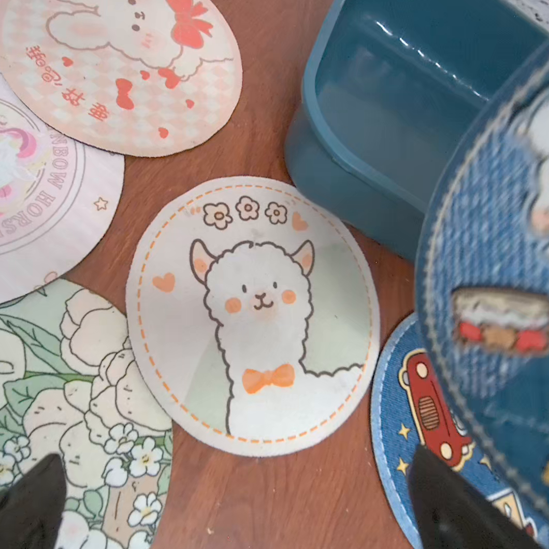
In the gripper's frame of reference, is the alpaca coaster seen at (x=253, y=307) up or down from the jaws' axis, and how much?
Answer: Down by 4.1 cm.
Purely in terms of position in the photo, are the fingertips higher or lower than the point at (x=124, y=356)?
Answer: Lower.
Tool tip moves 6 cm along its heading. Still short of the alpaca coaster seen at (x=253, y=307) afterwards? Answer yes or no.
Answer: Yes.
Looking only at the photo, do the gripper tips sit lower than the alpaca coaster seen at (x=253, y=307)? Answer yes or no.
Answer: Yes.
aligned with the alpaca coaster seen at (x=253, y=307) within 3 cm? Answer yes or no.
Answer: No.
